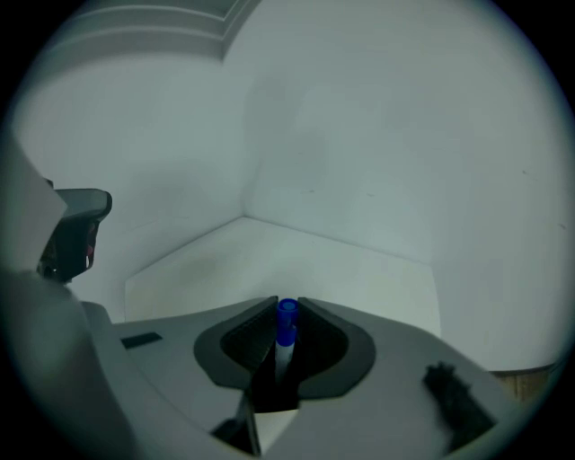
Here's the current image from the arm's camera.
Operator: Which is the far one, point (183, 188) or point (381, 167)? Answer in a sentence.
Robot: I think point (183, 188).
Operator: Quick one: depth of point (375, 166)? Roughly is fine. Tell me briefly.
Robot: 0.29 metres from the camera.
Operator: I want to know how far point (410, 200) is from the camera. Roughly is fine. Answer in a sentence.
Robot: It's 0.27 metres away.
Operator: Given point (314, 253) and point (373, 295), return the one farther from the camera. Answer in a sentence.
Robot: Point (314, 253) is the more distant one.
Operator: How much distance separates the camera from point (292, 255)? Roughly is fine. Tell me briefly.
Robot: 0.39 metres or so.
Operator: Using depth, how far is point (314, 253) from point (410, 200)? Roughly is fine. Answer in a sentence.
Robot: My estimate is 0.29 metres.
